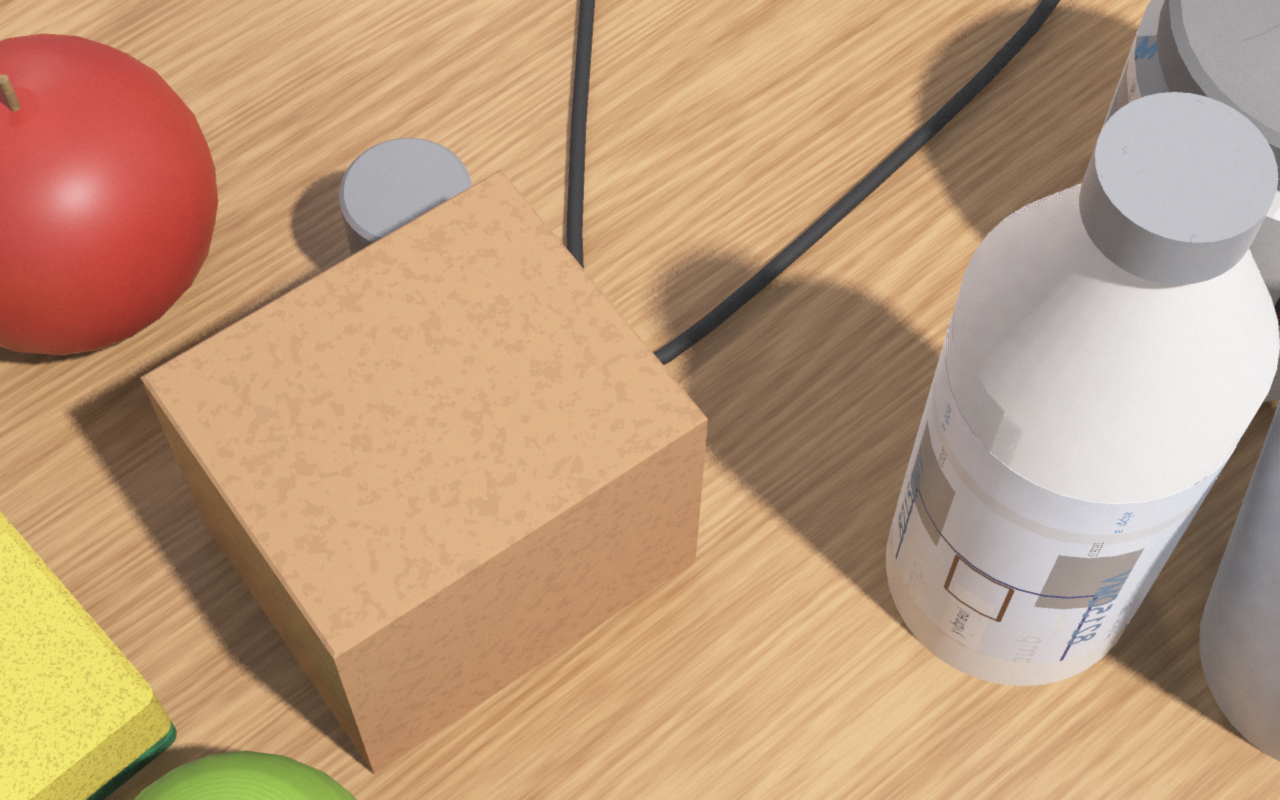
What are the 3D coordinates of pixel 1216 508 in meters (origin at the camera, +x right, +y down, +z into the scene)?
(0.139, 0.026, 0.482)

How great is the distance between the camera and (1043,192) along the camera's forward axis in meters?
0.525

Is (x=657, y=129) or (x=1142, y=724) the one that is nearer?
(x=1142, y=724)

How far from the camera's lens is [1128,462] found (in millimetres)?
358

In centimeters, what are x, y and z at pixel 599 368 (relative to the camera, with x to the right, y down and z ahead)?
(-0.8, -0.7, 41.4)

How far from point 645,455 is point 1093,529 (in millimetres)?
90

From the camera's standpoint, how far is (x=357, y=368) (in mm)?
413

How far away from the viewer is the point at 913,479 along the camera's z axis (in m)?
0.429

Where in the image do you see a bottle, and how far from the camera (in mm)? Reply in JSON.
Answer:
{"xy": [1088, 395], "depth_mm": 352}

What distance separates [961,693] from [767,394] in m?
0.089

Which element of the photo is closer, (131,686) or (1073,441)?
(1073,441)

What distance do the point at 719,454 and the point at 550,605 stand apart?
72 millimetres

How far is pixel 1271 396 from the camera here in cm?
48.7

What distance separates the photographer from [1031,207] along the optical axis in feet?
1.223

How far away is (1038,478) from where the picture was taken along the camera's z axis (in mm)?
372

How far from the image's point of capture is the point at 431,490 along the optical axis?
1.313 feet

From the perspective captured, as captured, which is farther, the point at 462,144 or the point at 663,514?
the point at 462,144

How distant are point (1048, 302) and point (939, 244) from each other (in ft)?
0.551
